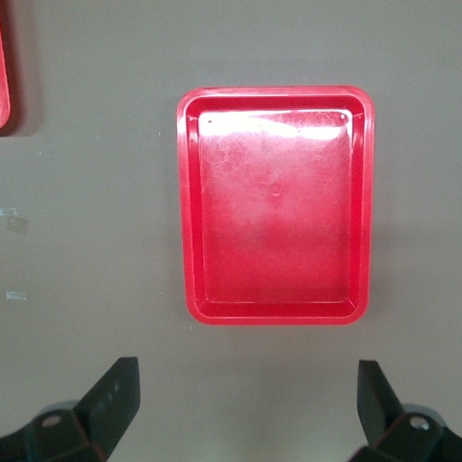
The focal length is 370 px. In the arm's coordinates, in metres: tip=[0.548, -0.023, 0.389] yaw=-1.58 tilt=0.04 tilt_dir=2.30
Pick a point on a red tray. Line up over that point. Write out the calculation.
Red tray: pixel (275, 159)
Where the gripper would land: (274, 235)
Gap right in the image ~ 0.004 m
Gap up in the image ~ 0.110 m
Image right, in the arm's axes = (cos(yaw), sin(yaw)) = (cos(-1.58), sin(-1.58)) = (-0.009, -1.000)
Image up, in the arm's axes = (-sin(yaw), cos(yaw)) = (1.000, -0.009)
Move = gap right * image right + gap up * image up = 0.004 * (-0.009, -1.000) + 0.110 * (1.000, -0.009) = (0.110, -0.005) m
New position = tip + move = (0.548, -0.023) + (0.110, -0.005) = (0.658, -0.028) m
Distance to move = sqrt(0.110**2 + (-0.005)**2) = 0.110 m
Already lined up (within 0.02 m)? 0.110 >= 0.02, so no
